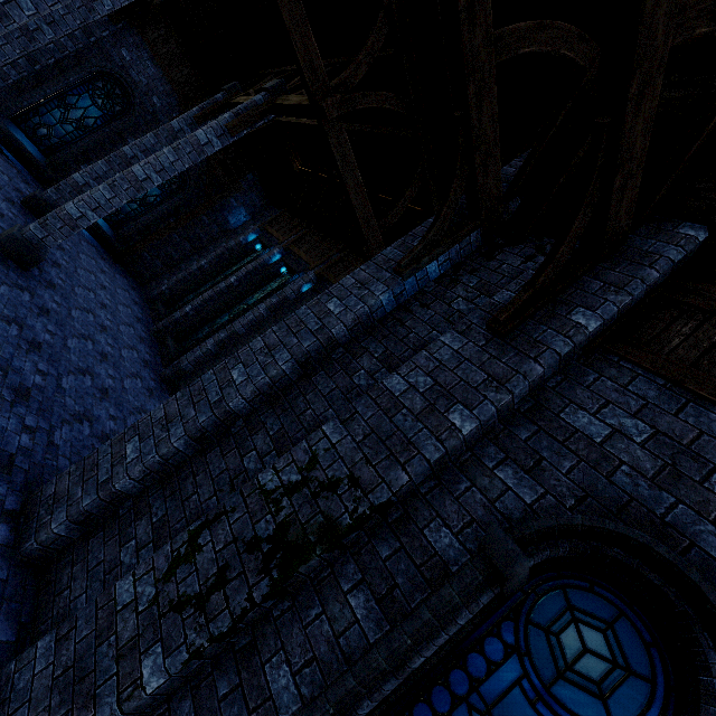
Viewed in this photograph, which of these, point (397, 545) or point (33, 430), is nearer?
point (397, 545)

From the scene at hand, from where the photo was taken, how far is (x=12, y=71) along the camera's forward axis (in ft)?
36.9

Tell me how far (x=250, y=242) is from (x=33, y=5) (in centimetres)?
974

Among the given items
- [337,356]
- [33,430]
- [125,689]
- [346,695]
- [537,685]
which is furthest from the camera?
[33,430]

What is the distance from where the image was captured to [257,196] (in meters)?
16.8

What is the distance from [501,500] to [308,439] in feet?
5.78

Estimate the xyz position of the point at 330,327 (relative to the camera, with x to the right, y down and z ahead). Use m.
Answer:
(-0.34, -0.38, 4.42)

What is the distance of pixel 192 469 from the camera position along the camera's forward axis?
409 centimetres

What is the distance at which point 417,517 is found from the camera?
2920 mm

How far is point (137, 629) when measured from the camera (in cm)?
283

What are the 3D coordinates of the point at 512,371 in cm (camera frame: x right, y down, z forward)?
(136, 12, 315)

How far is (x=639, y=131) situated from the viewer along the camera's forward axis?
283 cm

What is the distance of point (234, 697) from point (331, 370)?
9.66ft

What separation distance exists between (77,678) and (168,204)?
16331 millimetres

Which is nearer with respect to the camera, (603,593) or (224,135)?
(603,593)

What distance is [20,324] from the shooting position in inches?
255

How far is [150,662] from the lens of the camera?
263cm

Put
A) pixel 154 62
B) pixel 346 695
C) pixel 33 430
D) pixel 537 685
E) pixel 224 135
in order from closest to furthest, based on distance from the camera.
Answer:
pixel 346 695 < pixel 537 685 < pixel 33 430 < pixel 224 135 < pixel 154 62

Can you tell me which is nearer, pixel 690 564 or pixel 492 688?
pixel 690 564

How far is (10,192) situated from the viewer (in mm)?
10008

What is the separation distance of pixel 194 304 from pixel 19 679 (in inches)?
463

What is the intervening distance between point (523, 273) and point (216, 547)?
4.31 metres

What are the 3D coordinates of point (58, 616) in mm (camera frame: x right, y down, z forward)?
(-2901, 2511, 3471)
